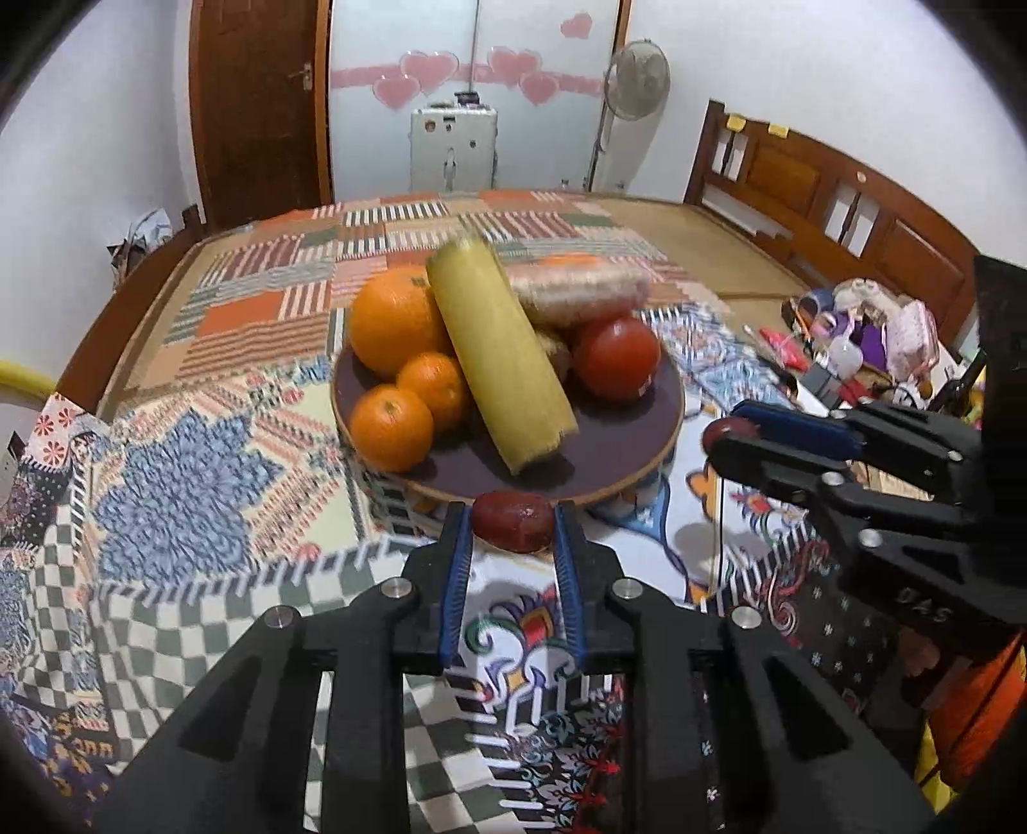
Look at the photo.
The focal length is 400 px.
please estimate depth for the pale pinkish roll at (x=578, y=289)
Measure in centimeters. 18.6
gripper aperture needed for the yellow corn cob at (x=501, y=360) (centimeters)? 3.7
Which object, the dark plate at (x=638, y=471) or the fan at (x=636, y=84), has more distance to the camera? fan
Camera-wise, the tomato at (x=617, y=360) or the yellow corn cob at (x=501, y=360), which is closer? yellow corn cob
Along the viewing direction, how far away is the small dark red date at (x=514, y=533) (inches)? 4.5
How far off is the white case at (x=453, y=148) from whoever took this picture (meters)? 1.381
